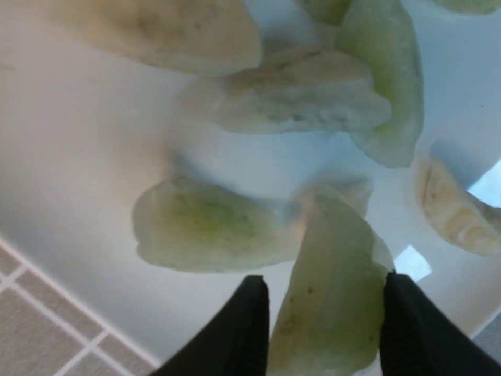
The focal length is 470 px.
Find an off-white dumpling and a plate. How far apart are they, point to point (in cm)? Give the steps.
Off-white dumpling: at (293, 100), depth ≈ 15.0 cm
Plate: at (58, 135), depth ≈ 15.4 cm
Offset in the image plane ≈ 7.7 cm
Depth offset = 15.4 - 15.0 = 0.4 cm
Total distance = √(offset in the image plane² + depth offset²) = √(7.7² + 0.4²) = 7.7 cm
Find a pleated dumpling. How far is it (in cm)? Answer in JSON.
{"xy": [469, 220], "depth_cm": 17.4}
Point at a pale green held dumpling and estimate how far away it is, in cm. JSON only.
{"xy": [328, 307], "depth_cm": 12.2}
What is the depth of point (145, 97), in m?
0.157
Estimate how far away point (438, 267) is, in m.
0.206
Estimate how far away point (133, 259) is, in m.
0.172
